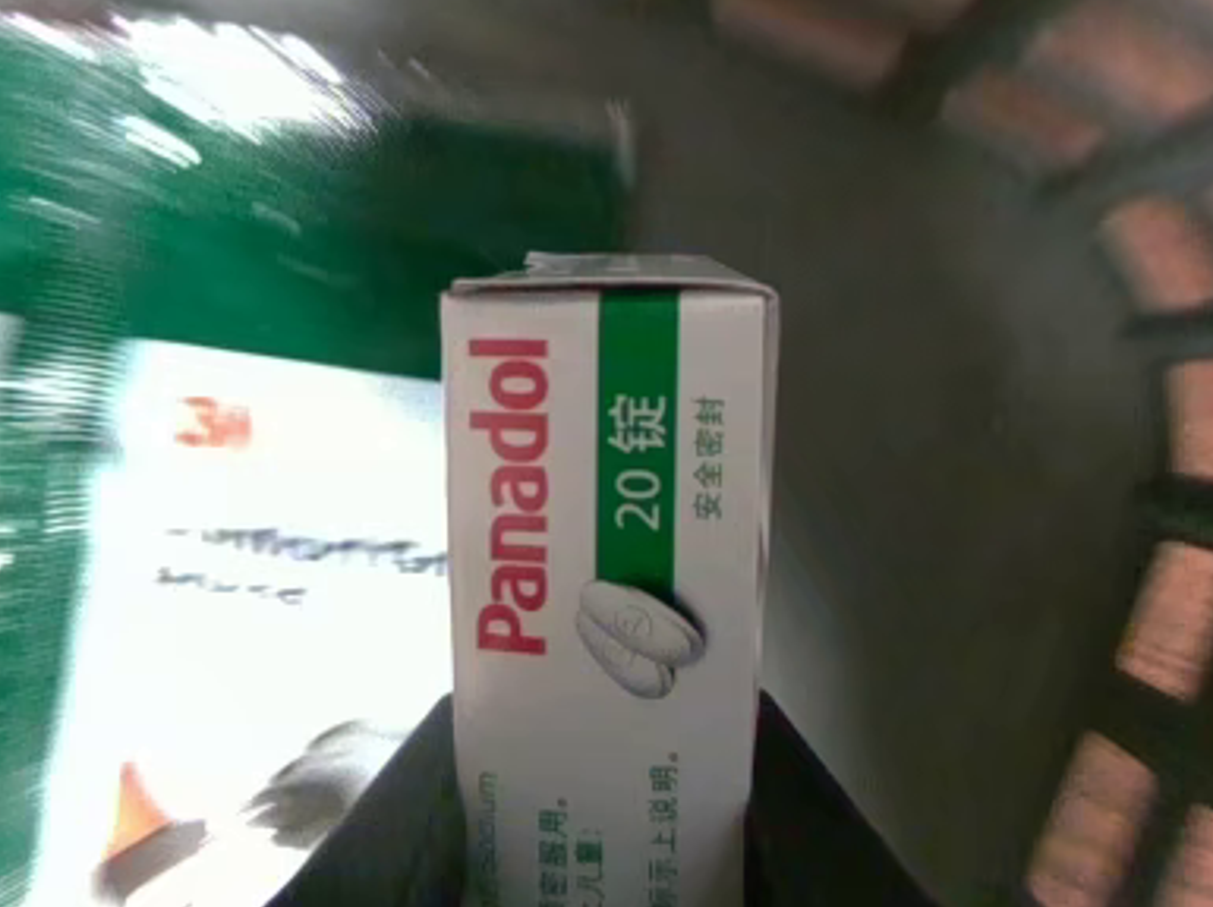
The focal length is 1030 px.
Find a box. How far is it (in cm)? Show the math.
Position in the image: (612, 351)
Edge pixels: (452, 603), (760, 603)
Apparent size = 760 − 452 = 308 px
True size ≈ 2.1 cm
Depth = focal length × true size ÷ apparent size = 1030 × 2.1 ÷ 308 = 7.0 cm
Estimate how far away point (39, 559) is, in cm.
14.6
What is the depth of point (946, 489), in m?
0.161
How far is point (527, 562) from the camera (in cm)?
7.0
